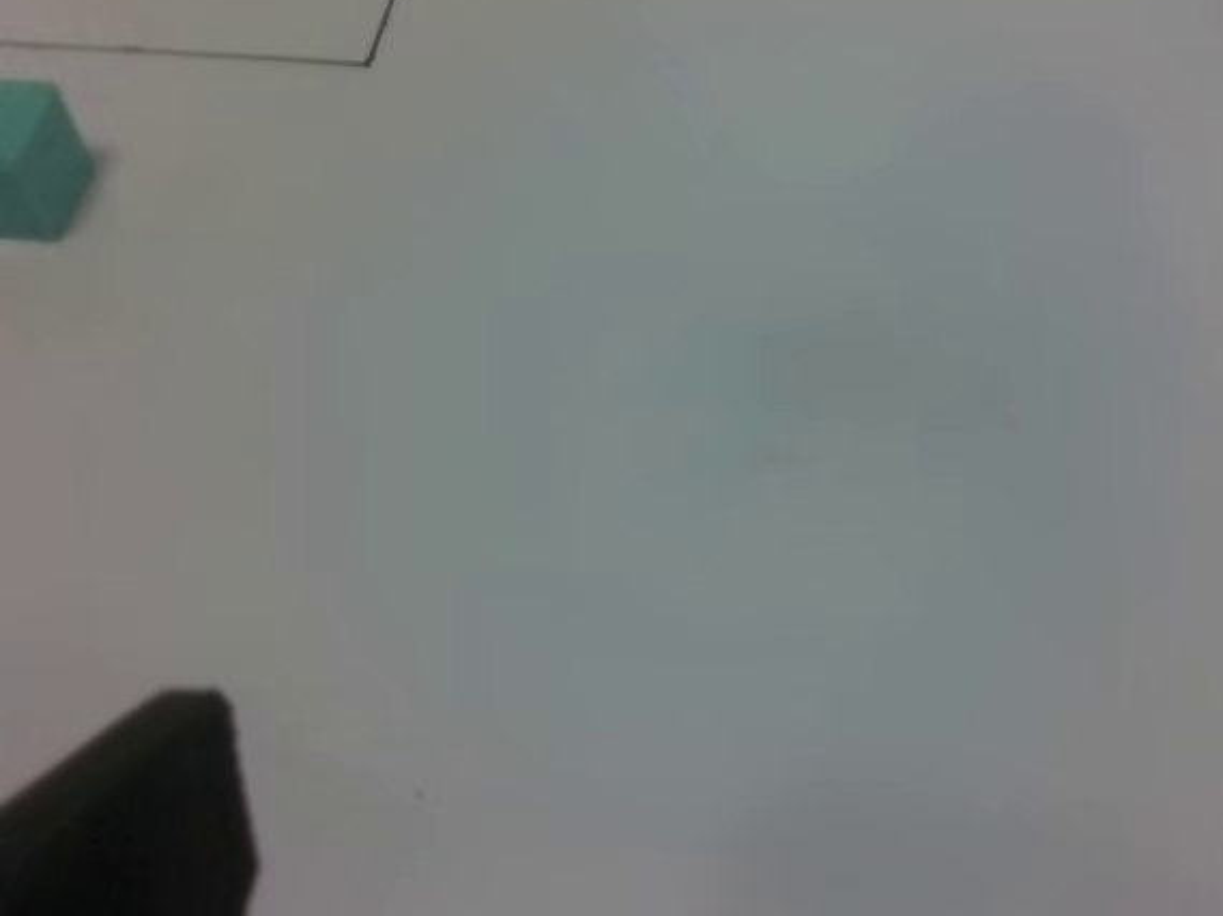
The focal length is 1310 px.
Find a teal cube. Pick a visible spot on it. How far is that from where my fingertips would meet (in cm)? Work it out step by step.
Where the fingertips would meet: at (719, 727), depth ≈ 12.0 cm
Teal cube: at (46, 162), depth ≈ 46.3 cm
Ahead = object depth - fingertip depth = 46.3 - 12.0 = 34.3 cm
Right of the fingertips ≈ -22.9 cm
Down from the fingertips ≈ -11.4 cm
Distance = √(ahead² + right² + down²) = √(34.3² + (-22.9)² + (-11.4)²) = 42.8 cm
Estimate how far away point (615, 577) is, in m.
0.394
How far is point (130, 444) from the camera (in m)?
0.417
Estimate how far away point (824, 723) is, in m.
0.368
